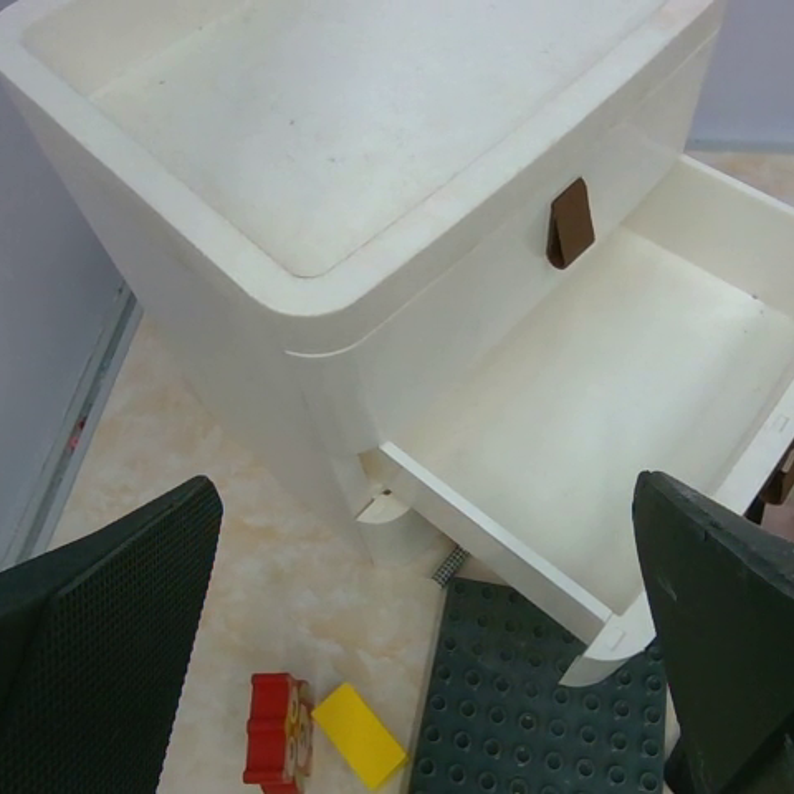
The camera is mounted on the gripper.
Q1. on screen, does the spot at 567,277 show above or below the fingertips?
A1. Above.

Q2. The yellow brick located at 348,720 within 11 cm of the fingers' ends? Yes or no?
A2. No.

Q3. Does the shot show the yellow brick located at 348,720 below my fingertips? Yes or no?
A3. Yes.

